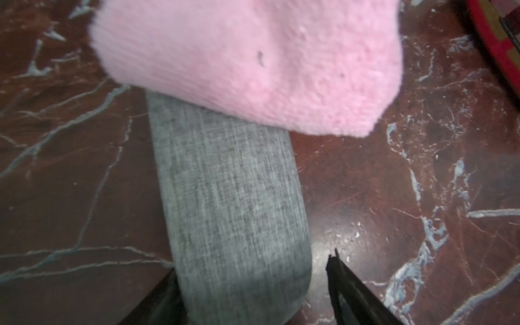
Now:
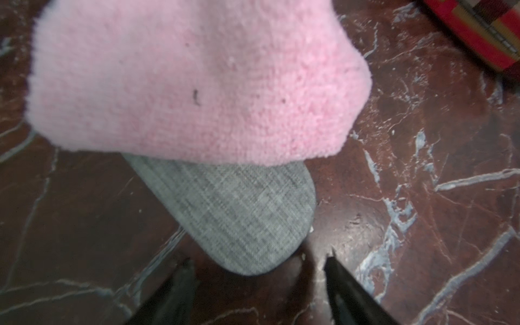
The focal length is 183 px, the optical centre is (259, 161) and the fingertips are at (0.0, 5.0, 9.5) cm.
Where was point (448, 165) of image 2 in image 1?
[480, 195]
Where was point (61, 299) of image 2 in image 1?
[128, 265]
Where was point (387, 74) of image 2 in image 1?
[437, 100]
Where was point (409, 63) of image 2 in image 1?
[458, 93]
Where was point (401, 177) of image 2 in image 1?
[439, 200]
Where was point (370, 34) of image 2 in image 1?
[426, 59]
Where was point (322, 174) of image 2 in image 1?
[371, 186]
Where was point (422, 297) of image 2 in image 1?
[444, 310]
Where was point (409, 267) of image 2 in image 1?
[436, 282]
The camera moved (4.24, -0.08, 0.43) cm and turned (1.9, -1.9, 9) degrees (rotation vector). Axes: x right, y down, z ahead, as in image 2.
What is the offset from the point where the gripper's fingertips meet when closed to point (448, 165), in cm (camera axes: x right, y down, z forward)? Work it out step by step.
Same point in image 1: (480, 195)
Lens distortion: small
Corrected for the turn = (480, 195) rotated by (-1.9, 1.9, -9) degrees = (500, 166)
Shift in x = 500 - 448 = 52 px
Pixels from centre = 500 - 259 = 241 px
Depth = (focal length * move right - pixels from centre * move ahead) / shift = (183 * 4.24 - 241 * 0.43) / 52 = (775.92 - 103.63) / 52 = 672.29 / 52 = 12.9 cm
Right of the camera = (x - centre x) * depth / focal length = (448 - 259) * 12.9 / 183 = 13.3 cm
Down from the camera = (y - centre y) * depth / focal length = (165 - 161) * 12.9 / 183 = 0.3 cm
From the fingertips = (right, down, depth) - fingertips = (13.3, 0.3, 12.9) - (0.0, 5.0, 9.5) = (13.3, -4.7, 3.4) cm
Between the fingers? no
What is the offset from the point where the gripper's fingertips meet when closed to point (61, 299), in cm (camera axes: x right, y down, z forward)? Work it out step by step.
Same point in image 1: (128, 265)
Lens distortion: small
Corrected for the turn = (128, 265) rotated by (-1.9, 1.9, -9) degrees = (152, 290)
Shift in x = 152 - 61 = 91 px
Pixels from centre = 152 - 259 = -107 px
Depth = (focal length * move right - pixels from centre * move ahead) / shift = (183 * 4.24 - (-107) * 0.43) / 91 = (775.92 - (-46.01)) / 91 = 821.93 / 91 = 9.0 cm
Right of the camera ≈ -9.8 cm
Down from the camera ≈ 6.4 cm
From the fingertips = (right, down, depth) - fingertips = (-9.8, 6.4, 9.0) - (0.0, 5.0, 9.5) = (-9.8, 1.4, -0.5) cm
Between the fingers? no
